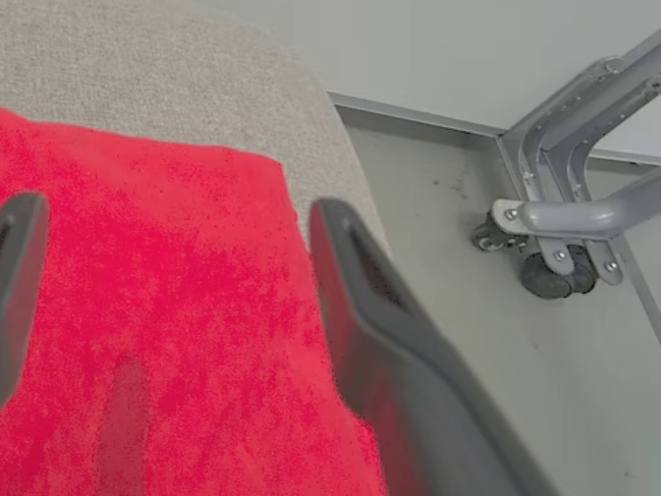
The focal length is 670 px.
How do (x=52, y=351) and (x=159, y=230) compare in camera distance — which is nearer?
(x=52, y=351)

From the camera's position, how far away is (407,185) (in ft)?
2.962

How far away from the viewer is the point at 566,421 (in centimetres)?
87.3

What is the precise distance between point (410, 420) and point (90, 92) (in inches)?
9.79

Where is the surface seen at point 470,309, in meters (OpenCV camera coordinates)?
(0.164, 0.072, 0.873)

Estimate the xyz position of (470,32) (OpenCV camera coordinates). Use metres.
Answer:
(0.156, -0.244, 0.782)

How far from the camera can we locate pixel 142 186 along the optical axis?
0.213 m

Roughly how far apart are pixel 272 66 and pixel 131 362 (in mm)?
230

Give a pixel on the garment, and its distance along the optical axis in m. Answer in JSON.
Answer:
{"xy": [164, 338], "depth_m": 0.200}

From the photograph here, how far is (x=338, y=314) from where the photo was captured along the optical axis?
0.306 feet

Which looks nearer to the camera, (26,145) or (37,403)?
(37,403)

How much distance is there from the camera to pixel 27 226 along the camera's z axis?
91mm

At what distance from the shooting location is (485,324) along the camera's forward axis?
34.35 inches

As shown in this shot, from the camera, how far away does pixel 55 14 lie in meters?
0.296

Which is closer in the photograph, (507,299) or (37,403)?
(37,403)

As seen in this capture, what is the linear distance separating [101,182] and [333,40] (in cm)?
58.7

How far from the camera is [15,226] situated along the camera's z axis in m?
0.091

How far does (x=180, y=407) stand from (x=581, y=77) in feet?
2.691
